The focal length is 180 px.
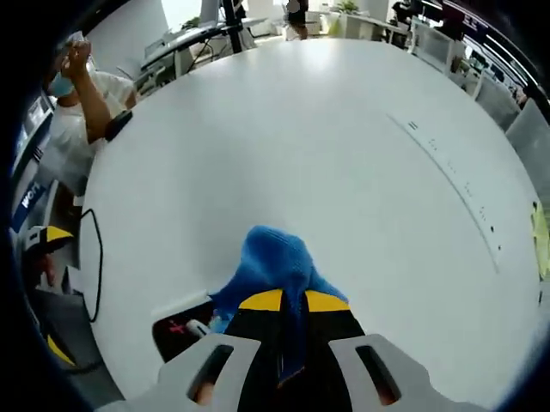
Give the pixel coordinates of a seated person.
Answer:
[73, 103]

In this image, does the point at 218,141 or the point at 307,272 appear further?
the point at 218,141

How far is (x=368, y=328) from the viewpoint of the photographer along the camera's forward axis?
0.378 ft

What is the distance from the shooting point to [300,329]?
3.72 inches

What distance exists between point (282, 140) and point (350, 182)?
0.090 metres

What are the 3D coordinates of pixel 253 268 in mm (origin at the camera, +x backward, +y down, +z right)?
(-115, 39, -22)

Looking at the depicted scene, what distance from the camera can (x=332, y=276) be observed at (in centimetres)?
13.6

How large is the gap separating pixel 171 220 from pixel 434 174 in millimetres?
314

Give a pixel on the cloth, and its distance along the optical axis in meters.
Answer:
[273, 262], 0.116 meters

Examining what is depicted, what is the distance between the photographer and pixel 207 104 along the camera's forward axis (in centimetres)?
25.1

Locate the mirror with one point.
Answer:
[175, 328]

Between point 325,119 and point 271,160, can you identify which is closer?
point 271,160

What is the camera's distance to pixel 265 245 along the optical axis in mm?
122

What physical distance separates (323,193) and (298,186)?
0.024 m

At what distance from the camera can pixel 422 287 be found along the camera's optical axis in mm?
122

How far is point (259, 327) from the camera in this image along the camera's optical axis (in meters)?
0.069

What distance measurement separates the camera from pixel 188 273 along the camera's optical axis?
0.471 feet

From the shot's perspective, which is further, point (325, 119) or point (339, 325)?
point (325, 119)

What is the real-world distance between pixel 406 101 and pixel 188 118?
1.259ft

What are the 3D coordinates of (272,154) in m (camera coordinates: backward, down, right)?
(-0.190, -0.060, -0.014)
